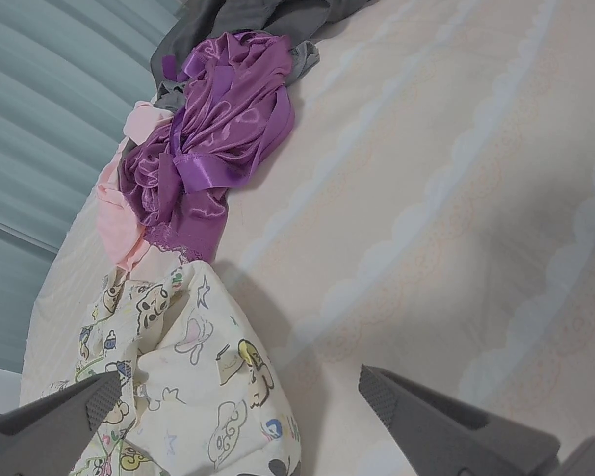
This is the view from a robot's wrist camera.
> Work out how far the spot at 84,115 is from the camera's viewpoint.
Approx. 937 mm
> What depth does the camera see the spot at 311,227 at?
Approx. 178 mm
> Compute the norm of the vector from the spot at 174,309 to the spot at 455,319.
Approx. 198 mm
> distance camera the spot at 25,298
Approx. 1082 mm
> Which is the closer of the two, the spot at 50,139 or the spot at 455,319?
The spot at 455,319
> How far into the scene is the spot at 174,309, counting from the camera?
Approx. 193 mm
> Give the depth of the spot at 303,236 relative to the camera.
Approx. 178 mm
